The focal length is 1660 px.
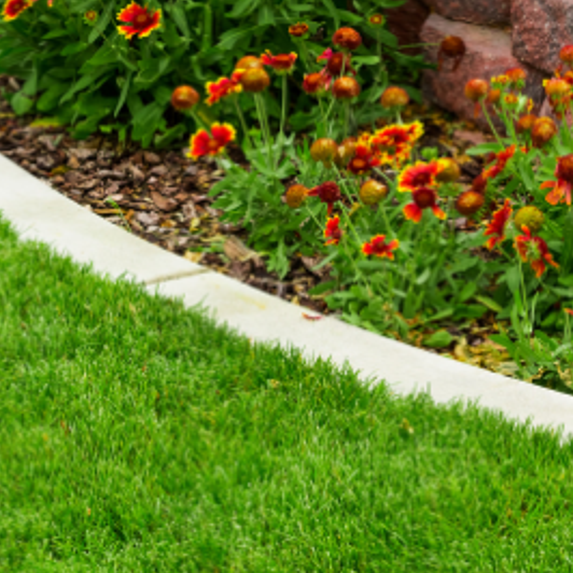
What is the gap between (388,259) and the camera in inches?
142

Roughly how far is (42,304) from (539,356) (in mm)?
1045

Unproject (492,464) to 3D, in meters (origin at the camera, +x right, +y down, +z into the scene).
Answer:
(0.37, 0.32, 2.96)

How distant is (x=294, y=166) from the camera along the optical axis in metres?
4.01

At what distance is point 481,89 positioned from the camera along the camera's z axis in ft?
11.8

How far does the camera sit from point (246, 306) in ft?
11.5

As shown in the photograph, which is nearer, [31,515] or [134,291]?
[31,515]

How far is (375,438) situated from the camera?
3.05 meters

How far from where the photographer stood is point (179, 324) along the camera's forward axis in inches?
134

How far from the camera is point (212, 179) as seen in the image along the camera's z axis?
4.23 meters

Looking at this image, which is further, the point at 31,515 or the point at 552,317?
the point at 552,317

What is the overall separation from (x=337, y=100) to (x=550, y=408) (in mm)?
1178

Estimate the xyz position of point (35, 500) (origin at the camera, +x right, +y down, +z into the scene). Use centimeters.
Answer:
(-43, 37, 295)

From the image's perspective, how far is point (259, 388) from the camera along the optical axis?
3224 mm

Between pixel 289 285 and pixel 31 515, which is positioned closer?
pixel 31 515

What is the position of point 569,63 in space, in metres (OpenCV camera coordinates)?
(0.64, -0.50, 3.69)

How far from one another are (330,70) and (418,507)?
5.42 ft

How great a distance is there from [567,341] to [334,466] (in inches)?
25.4

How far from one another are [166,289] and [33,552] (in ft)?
2.93

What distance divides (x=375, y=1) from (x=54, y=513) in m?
1.96

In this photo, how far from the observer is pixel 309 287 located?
375 centimetres
